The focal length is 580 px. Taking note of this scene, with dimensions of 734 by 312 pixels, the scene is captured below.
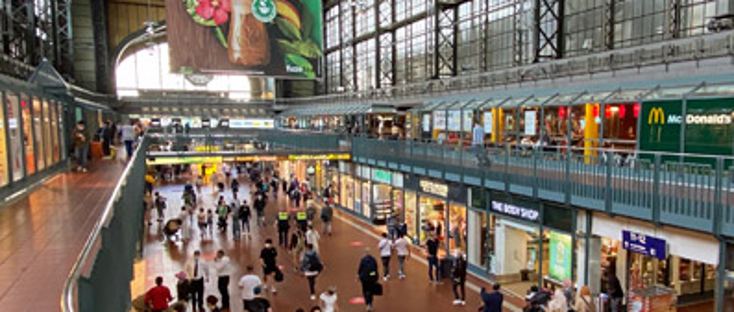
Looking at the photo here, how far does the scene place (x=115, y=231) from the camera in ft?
19.2

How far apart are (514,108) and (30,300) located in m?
18.4

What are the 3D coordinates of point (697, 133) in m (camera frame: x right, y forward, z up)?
(8.45, 13.69, 0.57)

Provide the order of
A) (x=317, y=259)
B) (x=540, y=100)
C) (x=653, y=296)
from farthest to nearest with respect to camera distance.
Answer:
(x=540, y=100)
(x=317, y=259)
(x=653, y=296)

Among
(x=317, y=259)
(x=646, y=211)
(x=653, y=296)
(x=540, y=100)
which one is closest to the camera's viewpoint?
(x=646, y=211)

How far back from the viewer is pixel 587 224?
13.2m

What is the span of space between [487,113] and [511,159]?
9178 mm

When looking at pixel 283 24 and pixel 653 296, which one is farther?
pixel 283 24

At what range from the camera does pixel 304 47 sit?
17688 millimetres

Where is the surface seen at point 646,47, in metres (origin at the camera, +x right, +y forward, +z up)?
(8.98, 17.46, 3.50)

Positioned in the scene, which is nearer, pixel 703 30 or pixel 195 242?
pixel 703 30

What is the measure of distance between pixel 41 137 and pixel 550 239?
1547 cm

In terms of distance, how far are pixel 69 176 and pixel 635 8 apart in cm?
1970

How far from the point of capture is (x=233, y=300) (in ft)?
50.8

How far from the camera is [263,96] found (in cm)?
6375

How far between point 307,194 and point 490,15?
1355 cm

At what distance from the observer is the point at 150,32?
50958 mm

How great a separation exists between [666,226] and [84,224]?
10453 millimetres

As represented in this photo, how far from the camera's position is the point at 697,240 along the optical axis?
9.88 metres

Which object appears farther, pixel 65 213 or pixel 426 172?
pixel 426 172

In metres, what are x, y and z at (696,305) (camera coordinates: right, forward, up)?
(8.80, 14.30, -4.00)

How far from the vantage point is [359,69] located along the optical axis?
4891cm

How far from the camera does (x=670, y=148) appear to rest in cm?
1451
